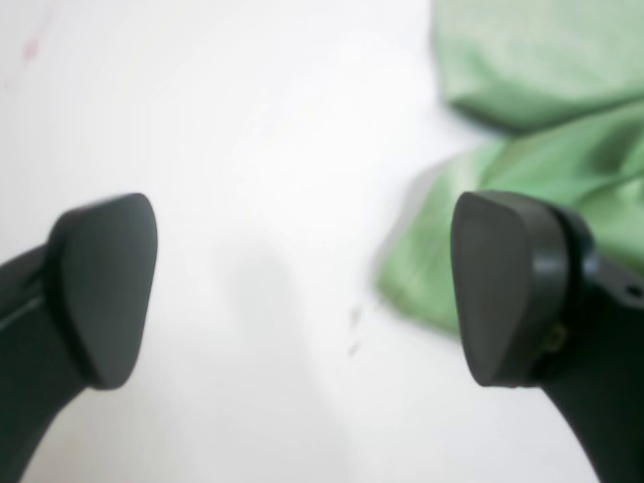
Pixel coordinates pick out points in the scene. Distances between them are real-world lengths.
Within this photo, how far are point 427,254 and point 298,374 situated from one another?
84mm

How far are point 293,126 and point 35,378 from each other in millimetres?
226

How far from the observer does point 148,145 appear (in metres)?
0.272

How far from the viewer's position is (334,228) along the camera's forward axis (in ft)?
0.773

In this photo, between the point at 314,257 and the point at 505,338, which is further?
the point at 314,257

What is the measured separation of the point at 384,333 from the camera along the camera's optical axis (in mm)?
208

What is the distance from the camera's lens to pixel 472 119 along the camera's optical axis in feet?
0.890

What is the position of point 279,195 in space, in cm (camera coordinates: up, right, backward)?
(2.5, -2.3, -24.8)

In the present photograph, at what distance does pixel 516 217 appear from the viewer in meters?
0.075

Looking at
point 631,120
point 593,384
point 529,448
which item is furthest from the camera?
point 631,120

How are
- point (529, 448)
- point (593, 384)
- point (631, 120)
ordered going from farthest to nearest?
1. point (631, 120)
2. point (529, 448)
3. point (593, 384)

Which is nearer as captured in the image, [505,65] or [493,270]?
[493,270]

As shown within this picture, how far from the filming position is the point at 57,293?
71 mm

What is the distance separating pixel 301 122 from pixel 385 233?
3.63 inches

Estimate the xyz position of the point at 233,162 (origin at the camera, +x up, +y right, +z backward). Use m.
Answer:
(0.045, -0.051, -0.262)

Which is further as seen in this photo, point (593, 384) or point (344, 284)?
point (344, 284)

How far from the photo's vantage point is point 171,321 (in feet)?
0.702

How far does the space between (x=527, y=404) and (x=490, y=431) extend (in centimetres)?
2.0

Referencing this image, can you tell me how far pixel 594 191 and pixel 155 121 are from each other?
0.834 feet

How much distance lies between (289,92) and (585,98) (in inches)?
7.07

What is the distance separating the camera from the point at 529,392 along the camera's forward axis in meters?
0.193

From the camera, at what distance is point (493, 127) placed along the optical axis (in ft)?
0.878

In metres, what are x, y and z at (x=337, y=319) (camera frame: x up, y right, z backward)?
(-0.036, 0.007, -0.212)
